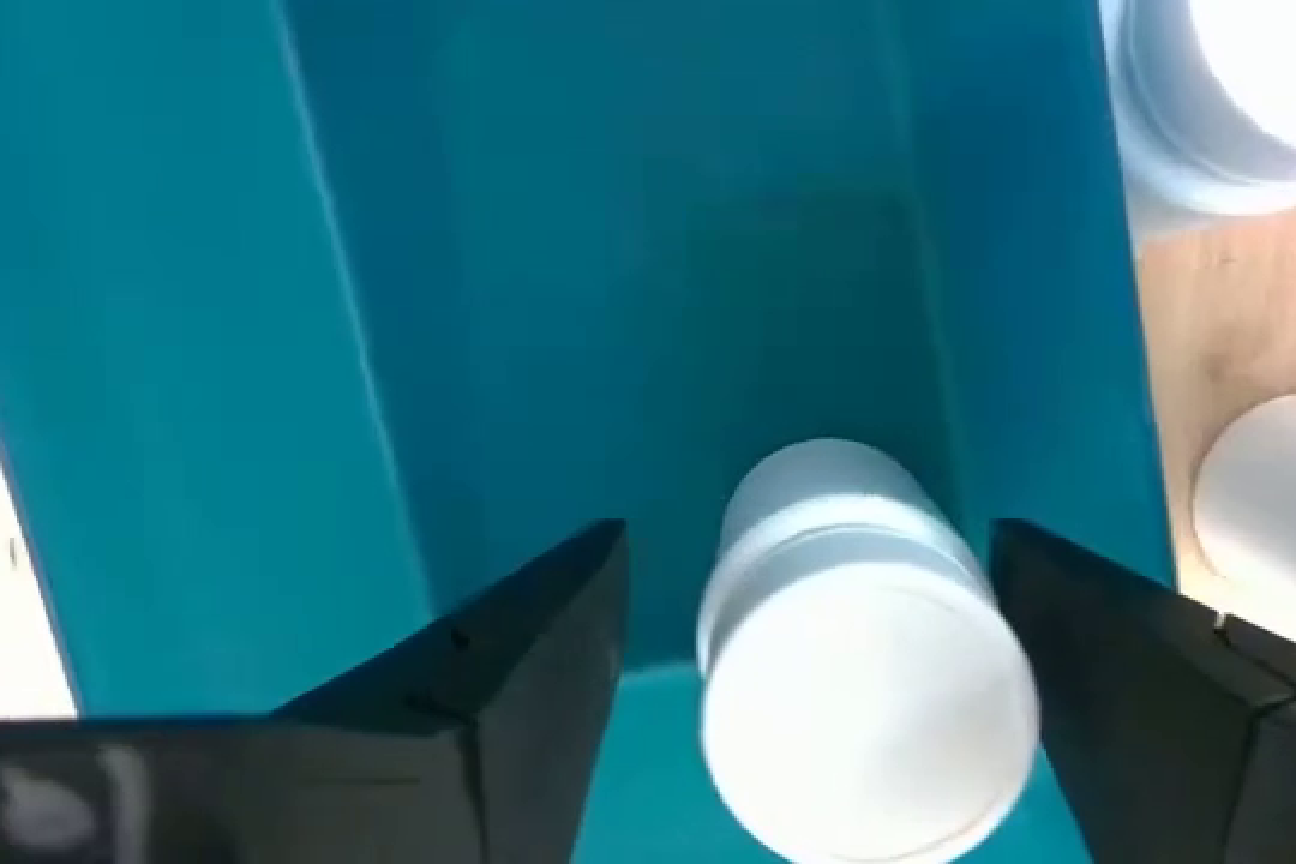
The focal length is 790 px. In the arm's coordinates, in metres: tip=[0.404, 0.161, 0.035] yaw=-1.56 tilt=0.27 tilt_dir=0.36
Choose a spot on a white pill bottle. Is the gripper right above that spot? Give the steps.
White pill bottle: pixel (858, 649)
Going straight down, the gripper lands at: (829, 565)
Offset right in the image ~ 0.003 m
Offset up in the image ~ 0.000 m
Image right, in the arm's axes = (cos(yaw), sin(yaw)) = (cos(-1.56), sin(-1.56)) = (0.011, -1.000)
Image up, in the arm's axes = (-sin(yaw), cos(yaw)) = (1.000, 0.011)
Move = offset right * image right + offset up * image up = 0.003 * (0.011, -1.000) + 0.000 * (1.000, 0.011) = (0.000, -0.003) m
Goal = tip + move = (0.404, 0.161) + (0.000, -0.003) = (0.404, 0.158) m
Length of the move = sqrt(0.000**2 + (-0.003)**2) = 0.003 m
Lined up (within 0.02 m)? 0.003 < 0.02, so yes
